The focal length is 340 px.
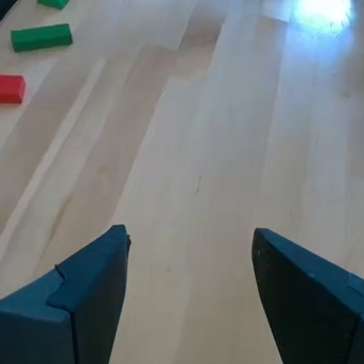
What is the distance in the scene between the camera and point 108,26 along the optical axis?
477 millimetres

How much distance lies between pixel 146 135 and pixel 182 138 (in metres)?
0.042

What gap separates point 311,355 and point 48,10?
53.7cm

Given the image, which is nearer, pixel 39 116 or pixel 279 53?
pixel 39 116

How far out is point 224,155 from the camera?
1.306 ft

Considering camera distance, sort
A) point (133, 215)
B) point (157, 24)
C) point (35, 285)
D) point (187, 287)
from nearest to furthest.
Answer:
point (35, 285)
point (187, 287)
point (133, 215)
point (157, 24)

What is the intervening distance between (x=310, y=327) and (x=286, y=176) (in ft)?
1.107

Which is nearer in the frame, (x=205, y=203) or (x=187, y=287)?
(x=187, y=287)

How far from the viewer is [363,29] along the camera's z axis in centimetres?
55.3

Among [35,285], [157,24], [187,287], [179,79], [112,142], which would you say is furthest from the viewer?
[157,24]

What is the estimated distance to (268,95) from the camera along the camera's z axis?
45.3cm

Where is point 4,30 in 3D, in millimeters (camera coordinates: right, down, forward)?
(-238, -204, 445)

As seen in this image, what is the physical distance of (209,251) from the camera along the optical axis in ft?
1.117

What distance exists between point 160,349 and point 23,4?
1.582ft

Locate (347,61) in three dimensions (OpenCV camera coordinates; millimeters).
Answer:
(238, -174, 509)

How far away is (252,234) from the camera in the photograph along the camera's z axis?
355 mm

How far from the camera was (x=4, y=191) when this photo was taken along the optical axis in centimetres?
33.8

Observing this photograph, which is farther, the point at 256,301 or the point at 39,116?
the point at 39,116

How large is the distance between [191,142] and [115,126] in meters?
0.090

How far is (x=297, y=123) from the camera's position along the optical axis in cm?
43.7

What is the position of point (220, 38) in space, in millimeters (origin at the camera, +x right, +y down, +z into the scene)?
(54, -205, 496)

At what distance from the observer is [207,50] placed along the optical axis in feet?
1.574

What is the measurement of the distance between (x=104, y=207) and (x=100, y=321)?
279 millimetres
